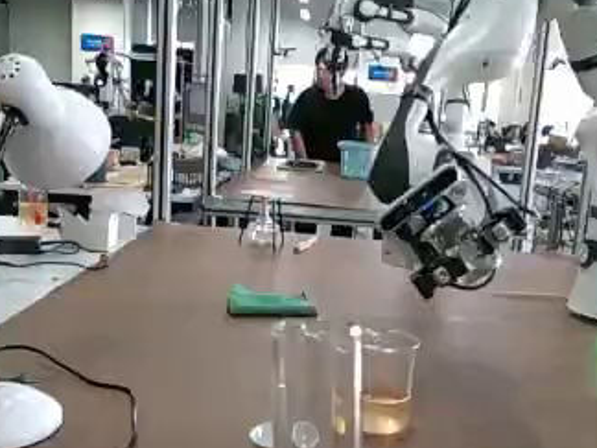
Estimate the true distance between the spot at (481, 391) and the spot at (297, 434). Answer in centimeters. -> My estimate is 80.5 centimeters.
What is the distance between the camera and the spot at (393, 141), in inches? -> Maybe 42.3 inches.
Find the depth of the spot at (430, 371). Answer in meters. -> About 0.950 meters from the camera.
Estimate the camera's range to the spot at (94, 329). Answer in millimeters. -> Its depth is about 1055 millimeters.
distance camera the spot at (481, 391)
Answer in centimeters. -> That's 88.9 centimeters.
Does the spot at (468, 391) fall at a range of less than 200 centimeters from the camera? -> Yes
